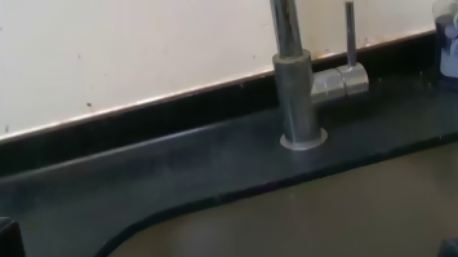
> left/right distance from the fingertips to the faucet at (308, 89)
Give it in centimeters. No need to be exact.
right: 7 centimeters
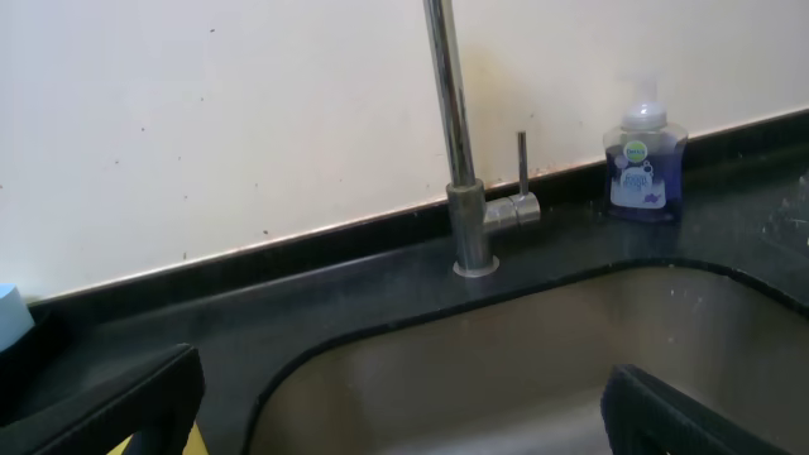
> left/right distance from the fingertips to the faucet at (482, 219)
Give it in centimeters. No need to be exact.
right: 7 centimeters
